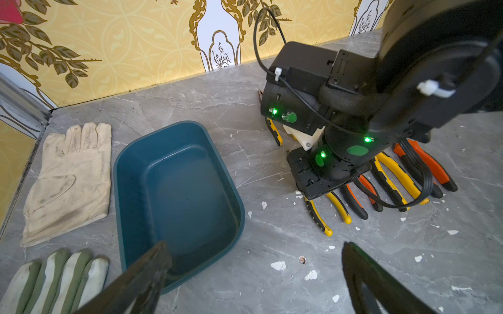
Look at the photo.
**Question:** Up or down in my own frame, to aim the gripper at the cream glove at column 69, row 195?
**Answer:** down

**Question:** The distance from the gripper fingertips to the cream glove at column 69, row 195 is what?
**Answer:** 43.1 cm

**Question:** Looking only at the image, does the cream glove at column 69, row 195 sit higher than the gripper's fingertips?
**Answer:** yes

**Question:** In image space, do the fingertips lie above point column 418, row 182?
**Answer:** no

